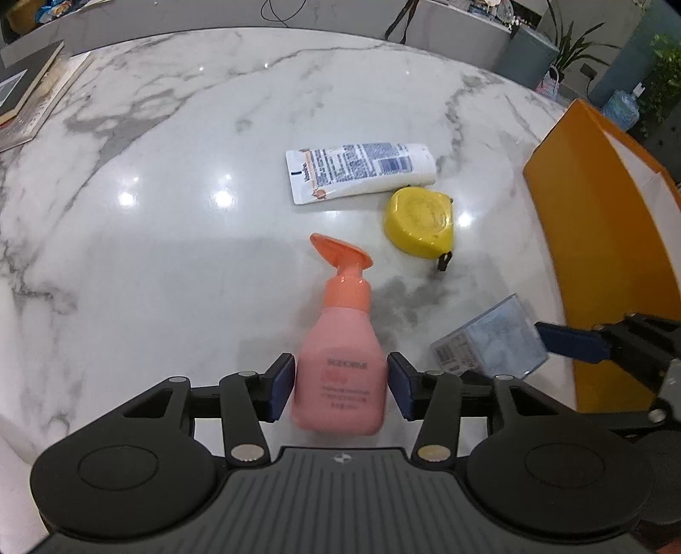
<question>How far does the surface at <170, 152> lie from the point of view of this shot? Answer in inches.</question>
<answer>approx. 9.0in</answer>
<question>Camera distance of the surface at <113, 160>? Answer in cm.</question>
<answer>approx. 21.7cm</answer>
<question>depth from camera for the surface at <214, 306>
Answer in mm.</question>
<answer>approx. 185mm</answer>
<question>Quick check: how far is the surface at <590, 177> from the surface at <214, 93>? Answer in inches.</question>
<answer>approx. 14.8in</answer>
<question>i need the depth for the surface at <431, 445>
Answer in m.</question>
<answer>approx. 0.063m</answer>
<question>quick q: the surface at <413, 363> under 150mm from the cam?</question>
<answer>no</answer>
